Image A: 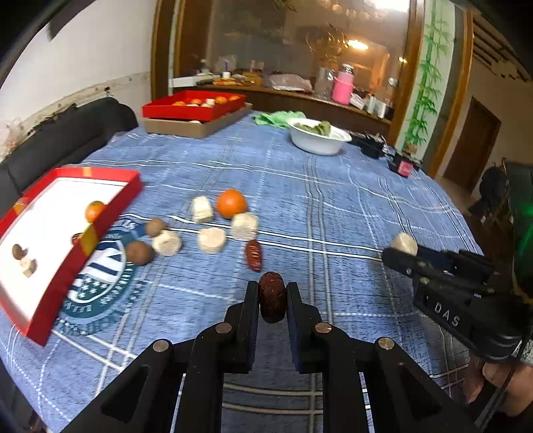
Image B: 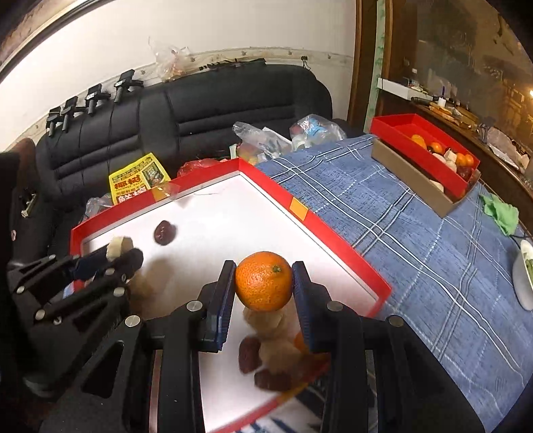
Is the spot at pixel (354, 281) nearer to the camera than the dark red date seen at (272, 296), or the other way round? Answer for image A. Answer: dark red date seen at (272, 296)
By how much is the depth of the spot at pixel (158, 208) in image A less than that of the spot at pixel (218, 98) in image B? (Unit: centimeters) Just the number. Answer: 65.6
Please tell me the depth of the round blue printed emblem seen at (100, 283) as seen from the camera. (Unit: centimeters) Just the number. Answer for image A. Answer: 14.7
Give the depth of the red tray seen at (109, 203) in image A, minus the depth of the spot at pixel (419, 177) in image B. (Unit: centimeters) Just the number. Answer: -9.5
